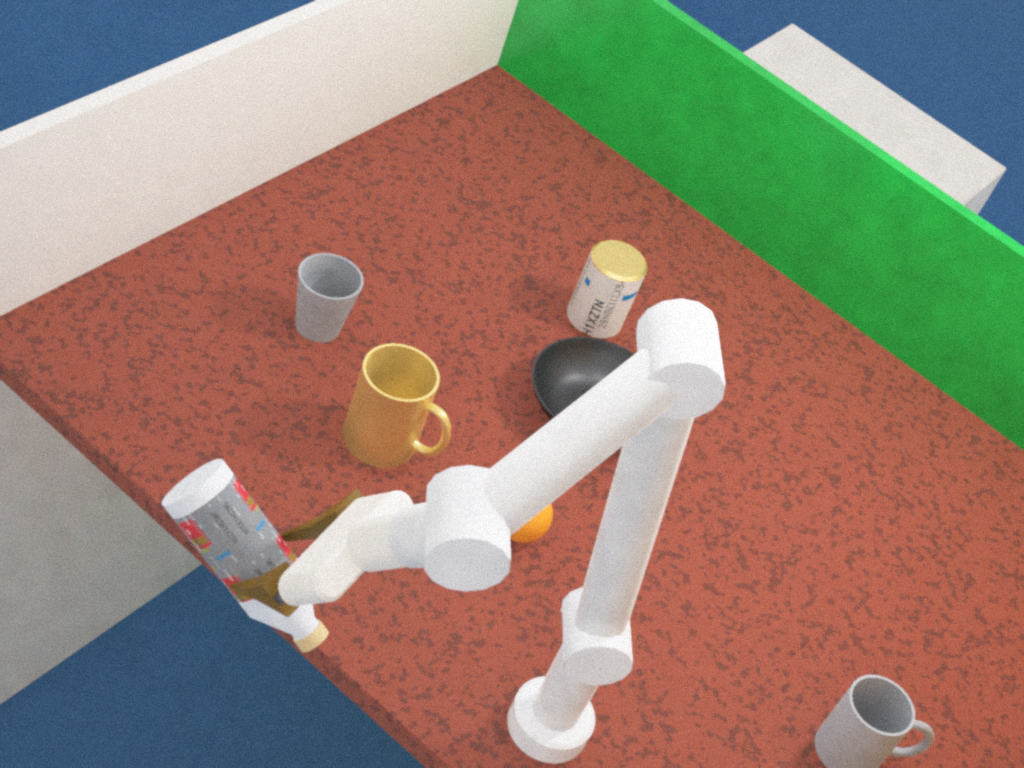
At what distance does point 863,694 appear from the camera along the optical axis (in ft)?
5.80

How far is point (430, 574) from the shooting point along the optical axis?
1.24 meters

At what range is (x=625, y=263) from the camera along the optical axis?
206.6 centimetres

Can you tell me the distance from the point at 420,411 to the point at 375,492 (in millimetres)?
107

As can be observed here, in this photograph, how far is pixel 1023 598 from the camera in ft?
6.61

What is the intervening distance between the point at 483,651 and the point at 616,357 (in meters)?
0.47

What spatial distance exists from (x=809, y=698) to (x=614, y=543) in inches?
19.09

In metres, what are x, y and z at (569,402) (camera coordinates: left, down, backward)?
(-0.070, 0.023, -2.025)

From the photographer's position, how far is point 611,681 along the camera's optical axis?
5.171ft

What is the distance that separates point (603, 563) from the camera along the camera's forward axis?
1475 millimetres

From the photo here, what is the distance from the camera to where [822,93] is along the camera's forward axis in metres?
3.48

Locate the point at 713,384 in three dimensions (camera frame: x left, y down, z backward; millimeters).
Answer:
(-156, 0, -1284)

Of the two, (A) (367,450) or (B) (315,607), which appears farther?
(A) (367,450)

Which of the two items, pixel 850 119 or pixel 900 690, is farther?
pixel 850 119

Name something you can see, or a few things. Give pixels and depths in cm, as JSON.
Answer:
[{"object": "can", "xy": [606, 289], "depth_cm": 206.0}]

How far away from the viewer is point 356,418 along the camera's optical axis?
1847 millimetres

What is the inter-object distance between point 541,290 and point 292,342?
1.178 ft
